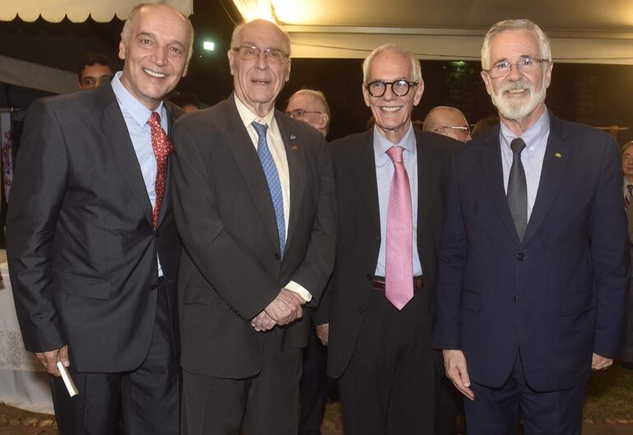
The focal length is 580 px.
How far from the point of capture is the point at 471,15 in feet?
19.0

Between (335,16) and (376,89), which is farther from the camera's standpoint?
(335,16)

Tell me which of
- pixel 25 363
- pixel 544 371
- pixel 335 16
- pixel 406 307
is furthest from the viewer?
pixel 335 16

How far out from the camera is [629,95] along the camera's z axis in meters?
13.6

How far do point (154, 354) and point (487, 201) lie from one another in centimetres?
136

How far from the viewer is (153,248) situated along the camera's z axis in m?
2.10

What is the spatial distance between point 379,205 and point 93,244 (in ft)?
3.67

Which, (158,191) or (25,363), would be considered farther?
(25,363)

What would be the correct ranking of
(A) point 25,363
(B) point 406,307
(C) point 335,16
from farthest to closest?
(C) point 335,16 > (A) point 25,363 > (B) point 406,307

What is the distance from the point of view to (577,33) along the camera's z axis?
6090 mm

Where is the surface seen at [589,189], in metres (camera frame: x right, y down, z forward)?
(0.93, -0.10, 1.97)

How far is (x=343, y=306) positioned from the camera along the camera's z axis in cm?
242

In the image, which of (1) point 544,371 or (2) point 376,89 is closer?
(1) point 544,371

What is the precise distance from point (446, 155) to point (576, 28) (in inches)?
176

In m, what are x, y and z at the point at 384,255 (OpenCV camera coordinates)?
(0.28, 0.16, 2.39)

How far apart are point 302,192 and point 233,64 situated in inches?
24.4

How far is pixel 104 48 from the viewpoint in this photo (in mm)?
6012

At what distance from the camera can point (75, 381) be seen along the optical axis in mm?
2059

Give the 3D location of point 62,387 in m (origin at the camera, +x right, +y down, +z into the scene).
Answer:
(-0.91, 0.61, 2.06)

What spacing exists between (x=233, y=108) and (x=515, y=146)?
3.45 feet

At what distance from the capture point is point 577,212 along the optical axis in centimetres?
196

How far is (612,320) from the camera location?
78.0 inches

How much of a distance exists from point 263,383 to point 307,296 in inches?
14.8
